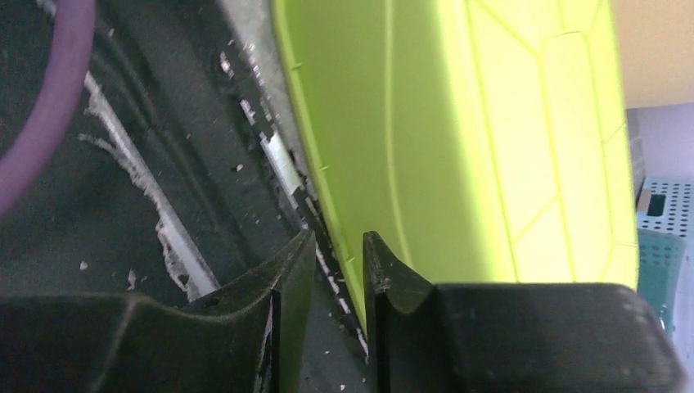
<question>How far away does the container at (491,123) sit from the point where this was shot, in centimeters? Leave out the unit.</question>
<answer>14.5</answer>
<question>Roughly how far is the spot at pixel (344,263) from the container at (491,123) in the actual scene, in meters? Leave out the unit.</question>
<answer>0.100</answer>
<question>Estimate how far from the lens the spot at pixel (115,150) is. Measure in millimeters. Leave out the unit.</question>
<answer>126</answer>
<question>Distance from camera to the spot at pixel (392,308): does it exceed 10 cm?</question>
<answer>No.</answer>
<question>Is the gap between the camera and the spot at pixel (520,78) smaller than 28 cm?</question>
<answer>Yes.</answer>
